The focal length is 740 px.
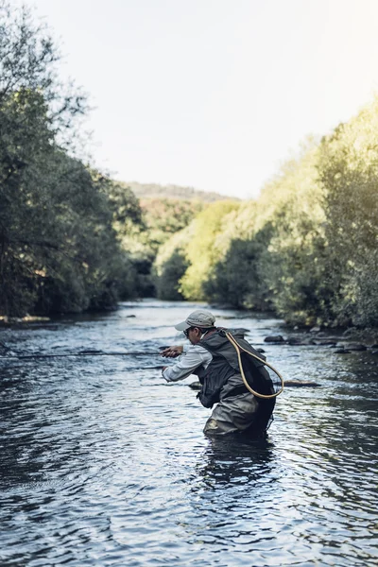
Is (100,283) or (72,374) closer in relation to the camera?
(72,374)

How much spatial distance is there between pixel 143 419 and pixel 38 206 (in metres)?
19.2

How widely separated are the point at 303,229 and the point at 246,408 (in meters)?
32.0

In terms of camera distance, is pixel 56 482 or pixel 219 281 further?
pixel 219 281

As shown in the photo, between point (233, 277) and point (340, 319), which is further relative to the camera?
point (233, 277)

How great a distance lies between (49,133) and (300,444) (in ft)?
75.6

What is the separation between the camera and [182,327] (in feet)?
36.0

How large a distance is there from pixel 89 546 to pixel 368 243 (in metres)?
25.2

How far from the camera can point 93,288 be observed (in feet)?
180

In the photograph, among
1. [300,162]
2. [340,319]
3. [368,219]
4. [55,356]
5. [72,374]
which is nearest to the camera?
[72,374]

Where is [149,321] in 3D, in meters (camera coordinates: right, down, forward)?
(-2.47, 2.41, 46.59)

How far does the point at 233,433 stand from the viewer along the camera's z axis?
1105 cm

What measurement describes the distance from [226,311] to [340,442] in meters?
51.7

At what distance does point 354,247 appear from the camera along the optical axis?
30625mm

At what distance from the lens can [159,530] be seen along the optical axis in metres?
7.33

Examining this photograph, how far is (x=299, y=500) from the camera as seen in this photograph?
8258 millimetres

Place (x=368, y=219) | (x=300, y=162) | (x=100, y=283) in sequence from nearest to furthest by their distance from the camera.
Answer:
(x=368, y=219), (x=100, y=283), (x=300, y=162)

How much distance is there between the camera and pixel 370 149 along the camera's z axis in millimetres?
32938

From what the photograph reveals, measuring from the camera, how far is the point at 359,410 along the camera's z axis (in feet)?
46.5

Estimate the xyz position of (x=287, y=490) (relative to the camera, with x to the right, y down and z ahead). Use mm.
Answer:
(1156, 2428, 8648)

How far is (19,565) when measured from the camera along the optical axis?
6.39 metres

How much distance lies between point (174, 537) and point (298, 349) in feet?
68.3

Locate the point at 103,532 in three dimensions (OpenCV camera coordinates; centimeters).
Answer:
(-84, 245, 728)
